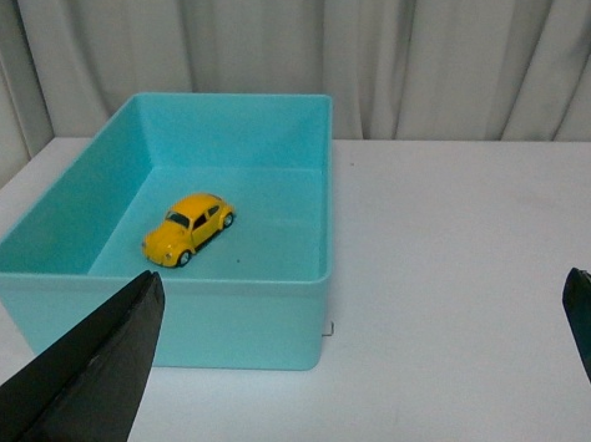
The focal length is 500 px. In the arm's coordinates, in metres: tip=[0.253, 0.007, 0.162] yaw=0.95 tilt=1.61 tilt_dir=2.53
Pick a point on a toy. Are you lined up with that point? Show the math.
Toy: pixel (200, 216)
Where the gripper would land if lowered straight down: below the image
Error right in the image ≈ -0.109 m
Error up in the image ≈ 0.312 m
Image right, in the arm's axes = (cos(yaw), sin(yaw)) = (cos(0.95), sin(0.95)) = (0.582, 0.813)
Image up, in the arm's axes = (-sin(yaw), cos(yaw)) = (-0.813, 0.582)
Move = error right · image right + error up · image up = -0.109 · (0.582, 0.813) + 0.312 · (-0.813, 0.582) = (-0.317, 0.093) m
Target = tip + move = (0.253, 0.007) + (-0.317, 0.093) = (-0.064, 0.100) m
Distance to move = √((-0.317)² + 0.093²) = 0.330 m
Lined up (within 0.02 m)? 0.330 ≥ 0.02, so no
